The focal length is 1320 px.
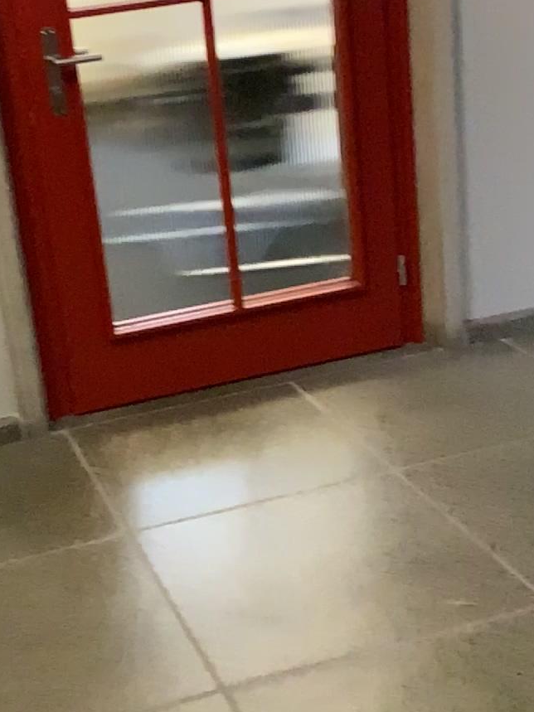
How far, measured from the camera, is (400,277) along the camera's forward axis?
3.98 meters

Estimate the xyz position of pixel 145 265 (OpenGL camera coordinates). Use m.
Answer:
(-0.34, 0.26, -3.70)

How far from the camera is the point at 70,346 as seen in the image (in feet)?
12.0

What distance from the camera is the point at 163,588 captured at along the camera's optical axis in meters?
2.79

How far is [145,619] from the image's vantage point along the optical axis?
2679 millimetres

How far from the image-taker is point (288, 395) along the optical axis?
147 inches

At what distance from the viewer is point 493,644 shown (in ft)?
8.18

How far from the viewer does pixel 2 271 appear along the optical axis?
3476 millimetres

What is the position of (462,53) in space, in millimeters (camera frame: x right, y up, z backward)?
(555, 859, -3786)

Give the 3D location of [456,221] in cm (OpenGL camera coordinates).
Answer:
(56, 40, -394)

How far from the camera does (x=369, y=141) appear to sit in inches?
151

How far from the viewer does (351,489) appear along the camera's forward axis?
10.3ft
